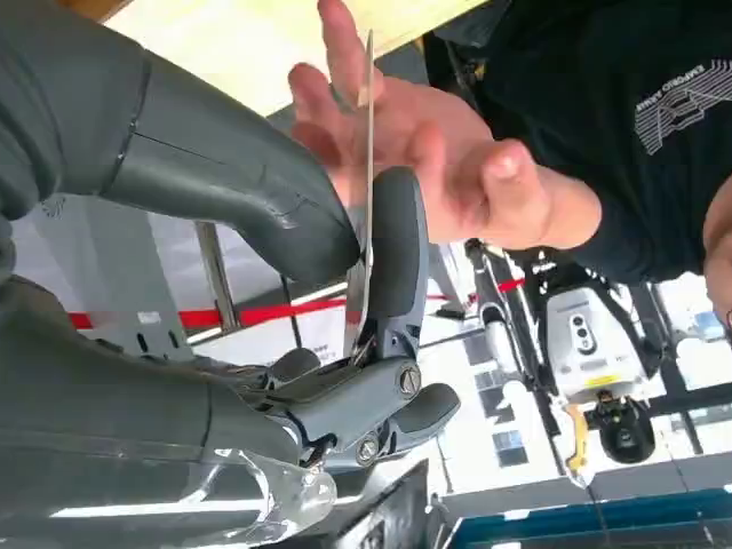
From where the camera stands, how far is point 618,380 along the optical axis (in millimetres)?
1579

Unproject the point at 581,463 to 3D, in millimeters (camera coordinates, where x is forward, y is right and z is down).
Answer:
(1606, 699, 615)

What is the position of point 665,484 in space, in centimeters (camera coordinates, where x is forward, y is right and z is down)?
(345.5, 208.8, 146.8)

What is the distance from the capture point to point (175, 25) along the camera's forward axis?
46.6 centimetres

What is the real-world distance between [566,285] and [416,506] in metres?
2.162

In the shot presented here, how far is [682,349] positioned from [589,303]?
1.004 ft

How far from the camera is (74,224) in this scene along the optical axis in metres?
1.172

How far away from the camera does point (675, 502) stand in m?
3.177

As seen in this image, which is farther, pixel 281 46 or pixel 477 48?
pixel 477 48

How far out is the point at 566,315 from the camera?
1.664m

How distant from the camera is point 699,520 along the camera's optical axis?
3.010 metres

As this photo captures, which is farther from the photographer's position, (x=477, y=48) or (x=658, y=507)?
(x=658, y=507)

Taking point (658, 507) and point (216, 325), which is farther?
point (658, 507)

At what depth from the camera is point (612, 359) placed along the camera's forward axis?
1.587m

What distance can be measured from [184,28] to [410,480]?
3.123 meters

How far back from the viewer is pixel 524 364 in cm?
180.2

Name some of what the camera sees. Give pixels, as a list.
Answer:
- thin card (371, 114)

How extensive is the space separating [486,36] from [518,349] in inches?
47.59
